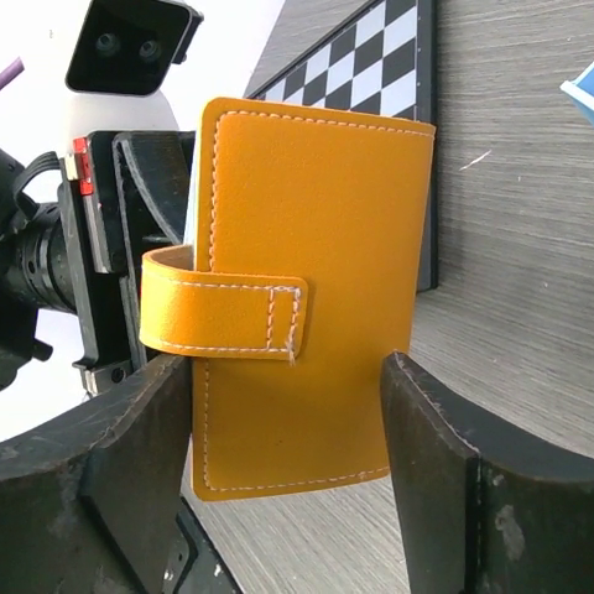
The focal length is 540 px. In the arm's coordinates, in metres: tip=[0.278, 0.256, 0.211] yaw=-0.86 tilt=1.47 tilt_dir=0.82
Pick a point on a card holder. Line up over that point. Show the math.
Card holder: at (279, 300)
Spot straight below the gripper: (589, 470)
Gap right in the picture ≈ 0.018 m, after correcting for the viewing angle (in raw pixels, the point is left of the landing spot)
Gap up in the picture ≈ 0.004 m
Picture right, in the arm's axes = (cos(yaw), sin(yaw)) = (cos(-0.86), sin(-0.86)) = (0.652, -0.758)
Picture up, in the arm's axes = (-sin(yaw), cos(yaw)) = (0.758, 0.652)
Move = gap right × picture right + gap up × picture up = 0.018 × (0.652, -0.758) + 0.004 × (0.758, 0.652) = (0.015, -0.011) m
Goal = tip + move = (0.278, 0.256) + (0.015, -0.011) = (0.293, 0.245) m
Length of the move = √(0.015² + (-0.011)²) = 0.019 m
Lined up before the move (within 0.02 m)? 0.019 < 0.02, so yes
